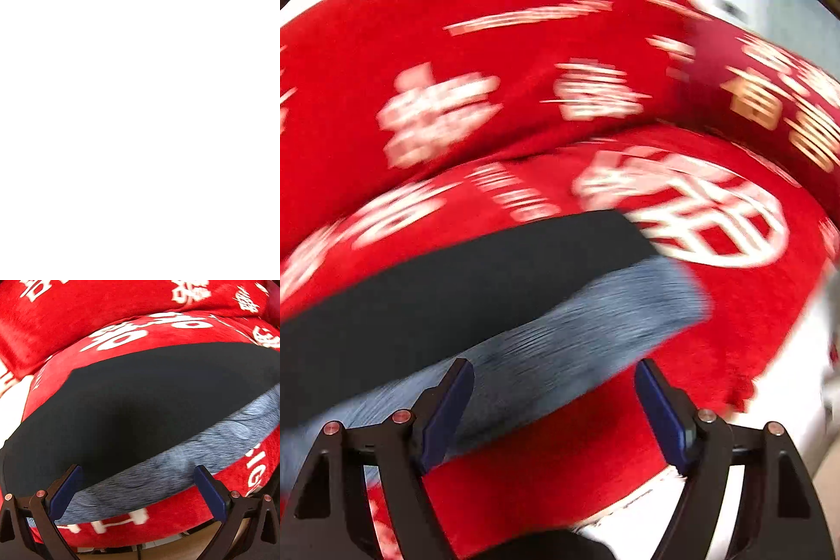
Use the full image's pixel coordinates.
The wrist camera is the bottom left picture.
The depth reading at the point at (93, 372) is 18.2 centimetres.
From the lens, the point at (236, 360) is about 16.5 centimetres away.
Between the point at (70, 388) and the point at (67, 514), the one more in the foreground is the point at (67, 514).
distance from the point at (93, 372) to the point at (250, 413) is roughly 22.6 centimetres
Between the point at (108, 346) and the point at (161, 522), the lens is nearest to the point at (161, 522).
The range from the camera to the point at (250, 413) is 12.9 centimetres.
